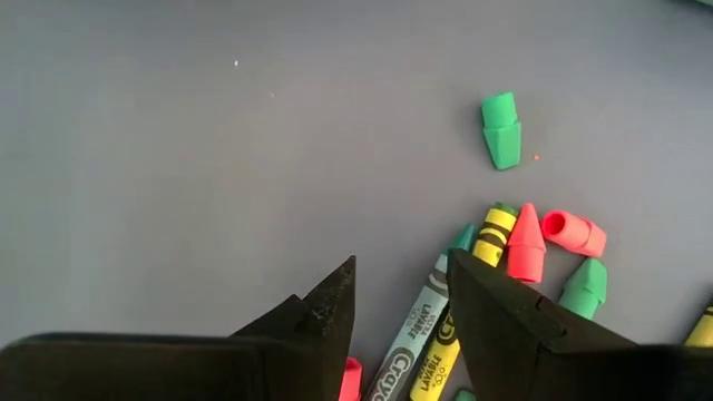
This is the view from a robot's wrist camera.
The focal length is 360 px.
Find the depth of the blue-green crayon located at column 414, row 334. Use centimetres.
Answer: I'd estimate 11.1 centimetres.
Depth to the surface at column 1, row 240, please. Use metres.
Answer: It's about 0.110 metres away.
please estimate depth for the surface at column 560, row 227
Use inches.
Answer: That's 4.6 inches.
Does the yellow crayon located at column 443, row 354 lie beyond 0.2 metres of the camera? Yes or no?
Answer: no
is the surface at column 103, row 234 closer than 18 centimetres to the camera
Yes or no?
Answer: yes
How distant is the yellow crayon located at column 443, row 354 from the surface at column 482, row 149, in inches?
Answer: Around 2.7 inches, point to point.
